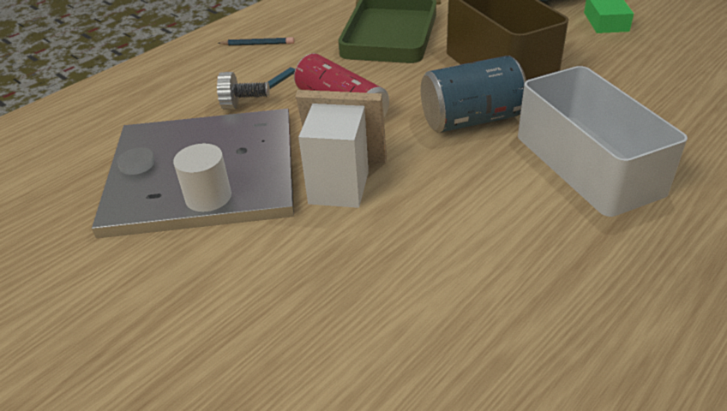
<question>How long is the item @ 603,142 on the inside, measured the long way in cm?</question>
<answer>16.4 centimetres</answer>
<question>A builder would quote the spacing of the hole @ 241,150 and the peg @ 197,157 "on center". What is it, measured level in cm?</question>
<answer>8.5 centimetres</answer>
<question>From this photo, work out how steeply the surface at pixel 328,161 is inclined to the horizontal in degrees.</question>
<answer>90 deg</answer>
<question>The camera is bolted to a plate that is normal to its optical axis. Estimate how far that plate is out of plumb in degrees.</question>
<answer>41 deg</answer>
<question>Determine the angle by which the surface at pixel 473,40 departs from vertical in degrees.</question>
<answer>0 deg</answer>
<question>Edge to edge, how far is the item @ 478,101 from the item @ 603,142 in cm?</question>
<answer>0.8 centimetres</answer>
